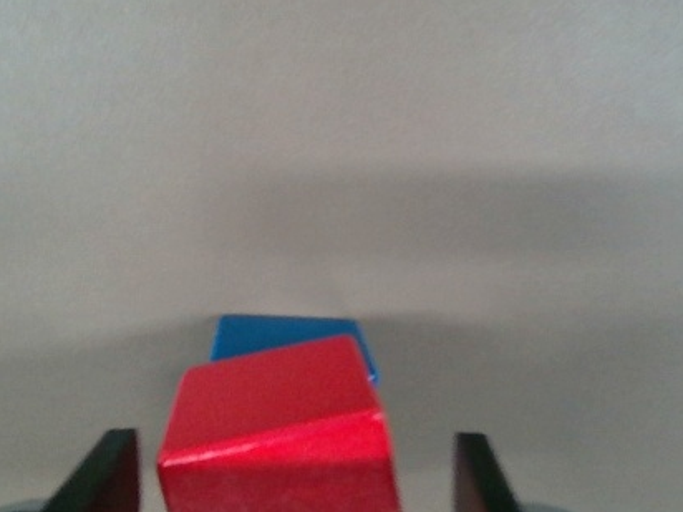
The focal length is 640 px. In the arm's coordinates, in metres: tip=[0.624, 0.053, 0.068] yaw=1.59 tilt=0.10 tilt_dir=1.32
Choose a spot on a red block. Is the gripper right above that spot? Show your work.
Red block: pixel (277, 454)
Spot straight below the gripper: (303, 458)
Error right in the picture ≈ -0.006 m
Error up in the picture ≈ 0.012 m
Picture right, in the arm's axes = (cos(yaw), sin(yaw)) = (cos(1.59), sin(1.59)) = (-0.019, 1.000)
Picture up, in the arm's axes = (-sin(yaw), cos(yaw)) = (-1.000, -0.019)
Move = error right * picture right + error up * picture up = -0.006 * (-0.019, 1.000) + 0.012 * (-1.000, -0.019) = (-0.012, -0.006) m
New position = tip + move = (0.624, 0.053) + (-0.012, -0.006) = (0.612, 0.047) m
Distance to move = sqrt((-0.012)^2 + (-0.006)^2) = 0.013 m
Lined up (within 0.02 m)? 0.013 < 0.02, so yes
